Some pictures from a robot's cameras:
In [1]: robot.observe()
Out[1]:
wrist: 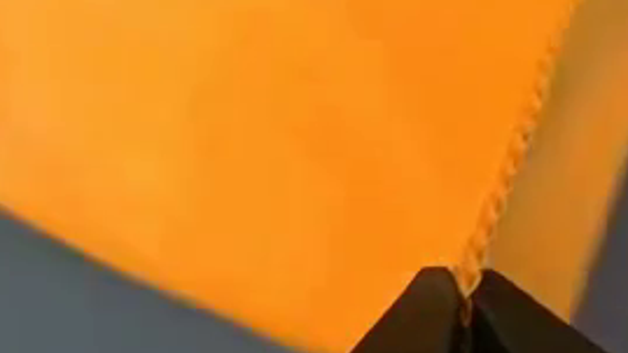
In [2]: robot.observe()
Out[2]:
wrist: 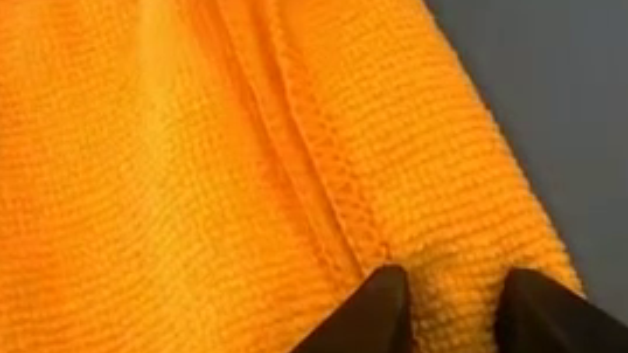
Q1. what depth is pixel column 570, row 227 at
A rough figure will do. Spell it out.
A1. Eleven centimetres

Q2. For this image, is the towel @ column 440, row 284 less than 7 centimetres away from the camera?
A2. No

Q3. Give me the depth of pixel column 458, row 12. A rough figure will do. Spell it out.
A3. Thirteen centimetres

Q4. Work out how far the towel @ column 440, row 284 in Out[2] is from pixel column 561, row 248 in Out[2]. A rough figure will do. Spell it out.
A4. Two centimetres

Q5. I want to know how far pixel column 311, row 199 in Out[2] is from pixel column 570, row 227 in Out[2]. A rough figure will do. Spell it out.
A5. Four centimetres

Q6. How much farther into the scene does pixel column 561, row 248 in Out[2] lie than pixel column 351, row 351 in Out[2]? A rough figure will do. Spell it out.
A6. Three centimetres

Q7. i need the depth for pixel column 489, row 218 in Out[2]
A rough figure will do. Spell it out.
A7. Eleven centimetres

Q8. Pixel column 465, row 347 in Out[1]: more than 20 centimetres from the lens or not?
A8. No

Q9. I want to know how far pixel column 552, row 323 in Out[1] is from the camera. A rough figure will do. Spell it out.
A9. Eight centimetres

